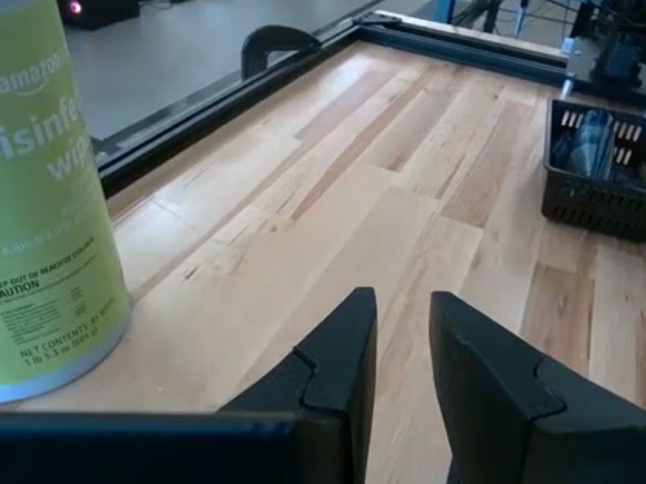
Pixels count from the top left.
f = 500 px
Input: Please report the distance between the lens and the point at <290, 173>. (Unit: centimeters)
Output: 44.7 cm
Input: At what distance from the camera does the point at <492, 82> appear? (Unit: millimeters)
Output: 654 mm
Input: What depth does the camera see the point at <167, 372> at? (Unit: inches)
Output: 11.0 in
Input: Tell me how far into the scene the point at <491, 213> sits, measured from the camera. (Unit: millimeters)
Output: 415 mm
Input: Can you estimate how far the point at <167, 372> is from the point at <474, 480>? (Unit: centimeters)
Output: 23.3 cm
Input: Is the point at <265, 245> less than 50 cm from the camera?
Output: yes
